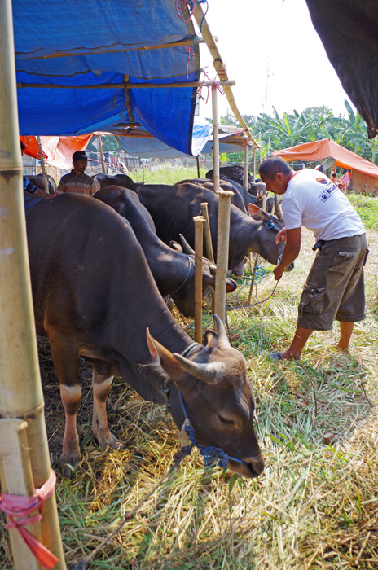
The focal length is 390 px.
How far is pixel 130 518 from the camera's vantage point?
2807 mm

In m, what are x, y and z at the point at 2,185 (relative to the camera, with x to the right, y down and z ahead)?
(-0.68, -0.36, 1.41)

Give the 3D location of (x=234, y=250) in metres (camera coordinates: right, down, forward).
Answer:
(0.83, -0.63, 7.11)

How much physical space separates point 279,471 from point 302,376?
1.49 meters

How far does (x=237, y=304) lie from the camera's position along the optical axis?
684 cm

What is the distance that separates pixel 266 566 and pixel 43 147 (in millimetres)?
11113

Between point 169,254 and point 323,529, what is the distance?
3033mm

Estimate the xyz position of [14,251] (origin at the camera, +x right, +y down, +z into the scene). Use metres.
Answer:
(-0.65, -0.13, 1.45)

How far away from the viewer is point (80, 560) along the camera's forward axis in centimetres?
249

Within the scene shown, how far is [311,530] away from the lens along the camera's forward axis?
272 centimetres

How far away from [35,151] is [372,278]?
9.49 meters

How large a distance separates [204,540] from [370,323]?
14.0 ft

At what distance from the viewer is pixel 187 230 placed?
704cm

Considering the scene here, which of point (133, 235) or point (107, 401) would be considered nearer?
point (133, 235)

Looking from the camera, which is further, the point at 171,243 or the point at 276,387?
the point at 171,243

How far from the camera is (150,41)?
326cm

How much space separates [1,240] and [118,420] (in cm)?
286

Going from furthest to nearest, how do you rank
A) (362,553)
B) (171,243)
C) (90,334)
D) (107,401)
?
(171,243) → (107,401) → (90,334) → (362,553)

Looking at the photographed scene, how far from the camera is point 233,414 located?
2438mm

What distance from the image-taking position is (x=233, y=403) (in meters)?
2.43

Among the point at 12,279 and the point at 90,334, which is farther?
the point at 90,334

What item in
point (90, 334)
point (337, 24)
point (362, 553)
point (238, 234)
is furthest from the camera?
point (238, 234)

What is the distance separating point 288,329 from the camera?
5.54 meters
